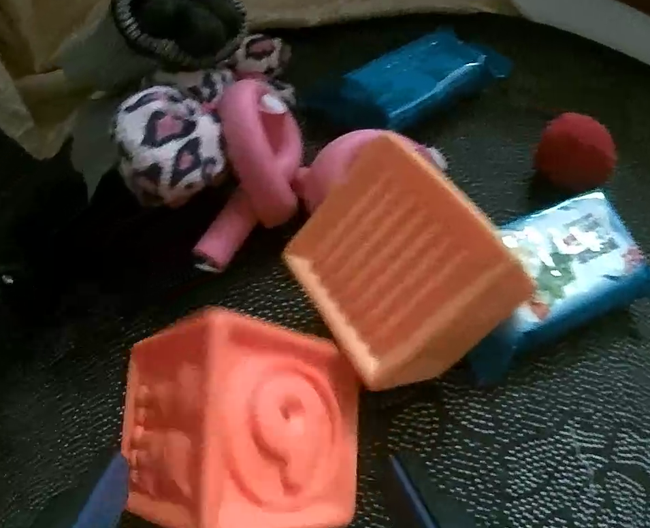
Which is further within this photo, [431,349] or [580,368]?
[580,368]

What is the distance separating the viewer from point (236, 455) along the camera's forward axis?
9.5 centimetres

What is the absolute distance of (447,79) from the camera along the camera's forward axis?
0.646ft

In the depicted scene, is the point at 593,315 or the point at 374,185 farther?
the point at 593,315

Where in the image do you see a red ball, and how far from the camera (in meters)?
[573,146], 0.163 meters

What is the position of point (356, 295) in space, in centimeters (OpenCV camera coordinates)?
(0.9, 0.9, 11.7)

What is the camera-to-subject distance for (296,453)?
0.104 meters

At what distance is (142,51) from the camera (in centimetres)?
14.0

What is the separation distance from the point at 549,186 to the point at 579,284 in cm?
7.0

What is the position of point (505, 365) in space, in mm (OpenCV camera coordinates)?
(68, 34, 141)

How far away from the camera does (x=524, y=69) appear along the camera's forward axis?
23.8 centimetres

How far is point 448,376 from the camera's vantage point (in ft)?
0.493

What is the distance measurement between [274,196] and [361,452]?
0.101 metres

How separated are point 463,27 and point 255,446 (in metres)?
0.309

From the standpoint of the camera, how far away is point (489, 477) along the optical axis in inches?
5.11

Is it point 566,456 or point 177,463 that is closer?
point 177,463

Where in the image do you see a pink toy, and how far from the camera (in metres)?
[262, 152], 0.152 metres

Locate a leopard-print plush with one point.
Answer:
(169, 152)

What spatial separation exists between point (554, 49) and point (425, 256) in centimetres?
26.7

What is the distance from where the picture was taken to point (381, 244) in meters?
0.115
